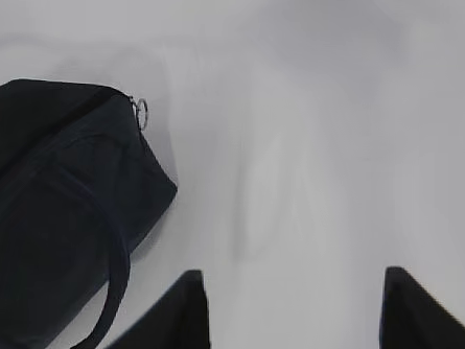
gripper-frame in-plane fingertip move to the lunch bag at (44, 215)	17.0 centimeters left / 8.9 centimeters down
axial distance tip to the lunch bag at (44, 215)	23.1 centimeters
